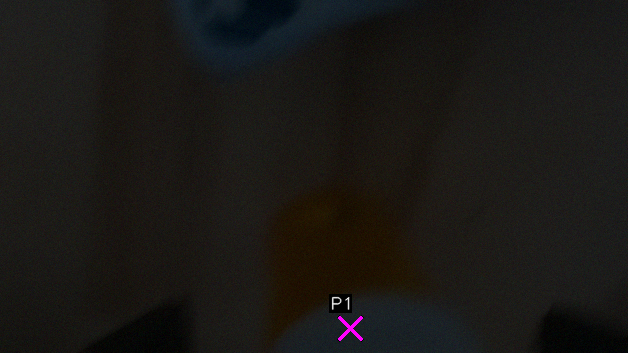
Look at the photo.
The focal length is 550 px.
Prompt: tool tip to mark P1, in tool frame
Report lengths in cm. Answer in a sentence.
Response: Using the gripper's own axes, the move from the fingertips to mark P1 is 0.2 cm left, 0.3 cm down and 0.5 cm forward.

